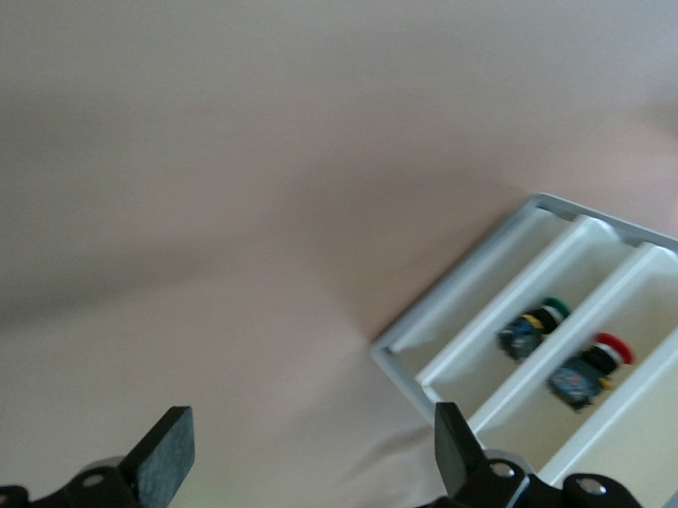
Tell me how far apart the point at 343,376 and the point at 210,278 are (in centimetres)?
22.2

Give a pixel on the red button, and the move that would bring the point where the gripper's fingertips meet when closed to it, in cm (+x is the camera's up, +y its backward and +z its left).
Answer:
(588, 369), offset (-4.4, -22.6, -24.6)

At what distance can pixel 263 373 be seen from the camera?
438mm

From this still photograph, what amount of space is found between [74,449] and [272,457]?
0.219 metres

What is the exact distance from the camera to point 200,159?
1.018 feet

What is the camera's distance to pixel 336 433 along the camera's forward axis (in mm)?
543

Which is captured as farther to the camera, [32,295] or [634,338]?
[634,338]

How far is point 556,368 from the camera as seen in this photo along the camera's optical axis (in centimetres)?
39.6

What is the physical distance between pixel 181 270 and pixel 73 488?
0.842 feet

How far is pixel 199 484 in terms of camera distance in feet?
1.534

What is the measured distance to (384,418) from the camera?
1.903ft

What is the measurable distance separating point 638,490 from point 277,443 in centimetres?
36.4

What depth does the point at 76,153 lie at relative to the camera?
10.74 inches

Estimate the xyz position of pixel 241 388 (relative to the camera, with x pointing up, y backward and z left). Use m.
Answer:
(-0.138, -0.433, 0.107)

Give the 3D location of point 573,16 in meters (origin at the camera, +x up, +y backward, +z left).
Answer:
(0.244, -0.409, -0.233)

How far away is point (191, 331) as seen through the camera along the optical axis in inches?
14.73

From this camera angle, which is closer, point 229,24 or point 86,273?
point 229,24

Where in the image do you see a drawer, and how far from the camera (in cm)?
(636,316), 39.5 cm

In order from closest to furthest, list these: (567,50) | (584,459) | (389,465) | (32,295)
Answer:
(32,295) → (584,459) → (567,50) → (389,465)
